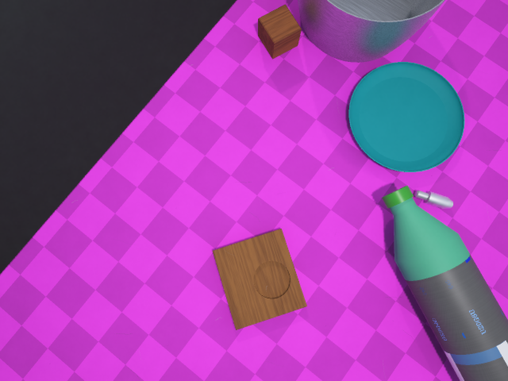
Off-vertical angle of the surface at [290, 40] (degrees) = 0°
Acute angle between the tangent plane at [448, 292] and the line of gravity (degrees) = 63°
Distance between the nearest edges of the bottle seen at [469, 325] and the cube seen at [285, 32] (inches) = 8 inches
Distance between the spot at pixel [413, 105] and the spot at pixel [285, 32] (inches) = 7 inches
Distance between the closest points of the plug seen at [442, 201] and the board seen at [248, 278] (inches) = 6 inches
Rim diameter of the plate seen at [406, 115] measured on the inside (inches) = 5 inches
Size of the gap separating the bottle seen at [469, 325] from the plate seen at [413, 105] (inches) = 1 inch
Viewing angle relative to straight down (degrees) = 9°
